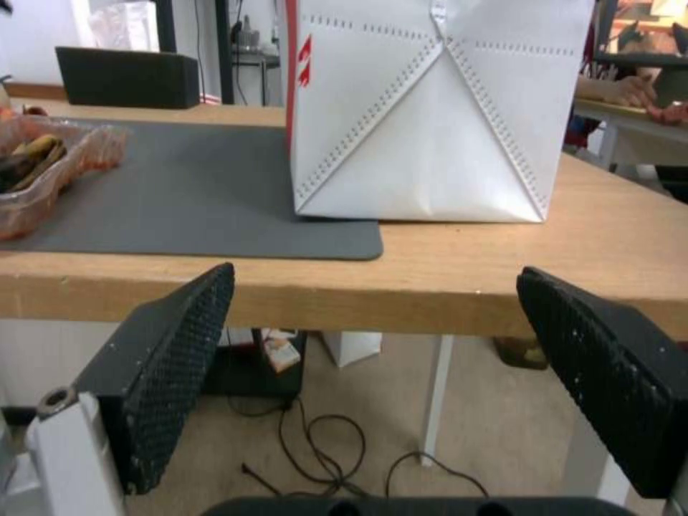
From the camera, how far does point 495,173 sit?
253mm

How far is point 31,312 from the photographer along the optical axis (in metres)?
0.17

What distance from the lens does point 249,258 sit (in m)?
0.19

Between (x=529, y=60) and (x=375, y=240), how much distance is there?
0.15 metres

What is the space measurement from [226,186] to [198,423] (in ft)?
3.27

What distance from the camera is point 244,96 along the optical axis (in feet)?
5.80

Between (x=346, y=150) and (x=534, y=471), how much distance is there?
3.688ft

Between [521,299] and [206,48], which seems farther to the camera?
[206,48]

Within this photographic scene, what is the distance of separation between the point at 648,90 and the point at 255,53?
162.9 cm

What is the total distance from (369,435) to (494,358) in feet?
2.10

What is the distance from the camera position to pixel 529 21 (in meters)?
0.23

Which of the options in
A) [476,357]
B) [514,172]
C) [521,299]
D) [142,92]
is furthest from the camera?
[476,357]

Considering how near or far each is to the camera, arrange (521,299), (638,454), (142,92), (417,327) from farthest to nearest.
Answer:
(142,92) > (417,327) > (521,299) > (638,454)

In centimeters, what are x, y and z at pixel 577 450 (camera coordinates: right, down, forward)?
(24.8, 15.7, 37.3)

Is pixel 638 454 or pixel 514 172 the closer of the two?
pixel 638 454

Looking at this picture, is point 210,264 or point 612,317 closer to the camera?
point 612,317

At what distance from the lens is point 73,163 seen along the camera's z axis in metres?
0.25

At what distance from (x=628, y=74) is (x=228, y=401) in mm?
1609

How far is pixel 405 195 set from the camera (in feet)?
0.80

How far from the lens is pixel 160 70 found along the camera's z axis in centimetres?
65.2

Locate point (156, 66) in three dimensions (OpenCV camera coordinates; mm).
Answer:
(-363, -272, 649)

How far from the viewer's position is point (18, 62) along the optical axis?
2.352 feet

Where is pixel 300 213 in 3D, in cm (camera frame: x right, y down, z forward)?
(-3.2, -2.2, 23.7)
